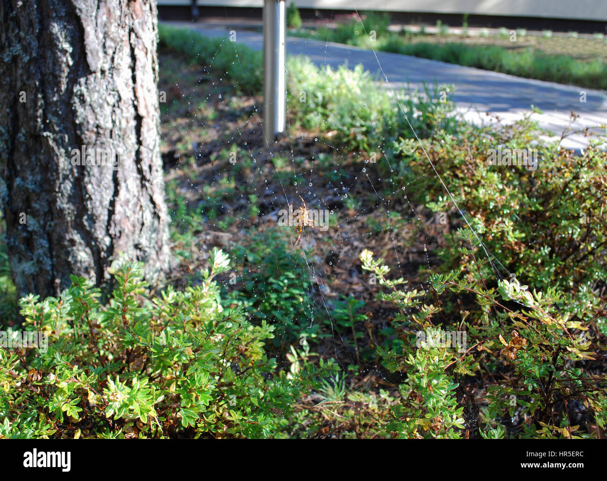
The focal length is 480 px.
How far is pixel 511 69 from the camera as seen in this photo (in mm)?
9273

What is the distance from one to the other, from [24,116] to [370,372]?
7.93ft

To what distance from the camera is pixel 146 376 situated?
2055 mm

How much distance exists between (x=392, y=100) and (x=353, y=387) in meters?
3.08

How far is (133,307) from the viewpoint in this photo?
2.14 m

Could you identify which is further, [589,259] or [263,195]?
[263,195]

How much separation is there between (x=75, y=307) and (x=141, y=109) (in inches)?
51.9

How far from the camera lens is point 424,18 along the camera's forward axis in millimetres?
16438

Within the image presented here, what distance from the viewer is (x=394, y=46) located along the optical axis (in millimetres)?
11445

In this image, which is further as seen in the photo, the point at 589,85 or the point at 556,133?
the point at 589,85

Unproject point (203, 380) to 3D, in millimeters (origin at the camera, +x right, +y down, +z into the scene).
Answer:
(-357, 502, 1714)

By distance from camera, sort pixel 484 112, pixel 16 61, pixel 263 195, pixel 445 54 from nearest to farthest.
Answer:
pixel 16 61, pixel 263 195, pixel 484 112, pixel 445 54

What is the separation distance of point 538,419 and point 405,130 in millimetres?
2582

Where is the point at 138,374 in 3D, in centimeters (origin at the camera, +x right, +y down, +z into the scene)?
(-69, 56, 200)

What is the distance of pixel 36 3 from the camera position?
2.54 metres

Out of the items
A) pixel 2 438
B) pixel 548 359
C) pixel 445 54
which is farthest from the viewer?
pixel 445 54

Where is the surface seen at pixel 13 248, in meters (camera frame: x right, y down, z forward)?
(-1.77, 0.05, 2.92)

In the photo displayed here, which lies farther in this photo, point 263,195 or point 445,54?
point 445,54

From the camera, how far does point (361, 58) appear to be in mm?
8914

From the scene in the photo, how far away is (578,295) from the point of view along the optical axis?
2.39 metres

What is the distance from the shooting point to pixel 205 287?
2.10 metres

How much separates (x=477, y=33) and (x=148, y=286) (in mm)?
15147

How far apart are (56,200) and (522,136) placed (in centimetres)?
275
